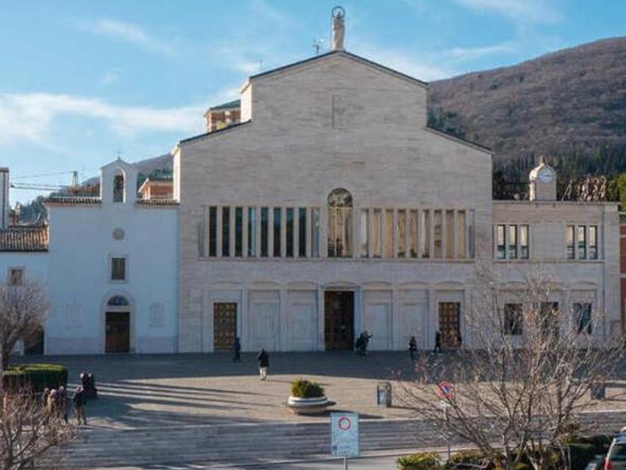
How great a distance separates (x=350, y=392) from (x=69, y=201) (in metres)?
19.6

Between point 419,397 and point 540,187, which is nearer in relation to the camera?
point 419,397

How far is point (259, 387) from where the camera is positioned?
154ft

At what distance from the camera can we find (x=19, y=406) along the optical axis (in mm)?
21745

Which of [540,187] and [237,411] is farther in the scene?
[540,187]

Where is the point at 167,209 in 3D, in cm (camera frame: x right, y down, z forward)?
(-718, -125, 5893)

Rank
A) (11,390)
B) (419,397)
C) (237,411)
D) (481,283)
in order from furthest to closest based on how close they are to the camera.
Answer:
(481,283)
(237,411)
(11,390)
(419,397)

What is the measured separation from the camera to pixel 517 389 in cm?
2441

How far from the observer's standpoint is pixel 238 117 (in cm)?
7539

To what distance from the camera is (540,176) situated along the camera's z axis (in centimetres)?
6347

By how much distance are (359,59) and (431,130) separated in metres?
5.38

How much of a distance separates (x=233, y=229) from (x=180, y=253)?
2.95 m

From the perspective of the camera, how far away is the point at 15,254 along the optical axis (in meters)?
57.4

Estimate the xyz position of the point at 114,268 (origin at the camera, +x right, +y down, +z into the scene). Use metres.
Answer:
(-9.67, 1.63, 58.50)

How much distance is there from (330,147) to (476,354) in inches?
1146

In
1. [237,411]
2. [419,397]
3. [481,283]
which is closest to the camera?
[419,397]

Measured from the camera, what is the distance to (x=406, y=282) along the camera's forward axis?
199 ft

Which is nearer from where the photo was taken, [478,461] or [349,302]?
[478,461]

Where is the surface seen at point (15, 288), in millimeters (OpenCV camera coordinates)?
(-12780, 2276, 51779)

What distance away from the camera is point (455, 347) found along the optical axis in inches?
2073

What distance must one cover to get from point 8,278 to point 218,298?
33.6ft

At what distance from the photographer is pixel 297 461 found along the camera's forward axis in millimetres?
36231

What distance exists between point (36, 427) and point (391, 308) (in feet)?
134
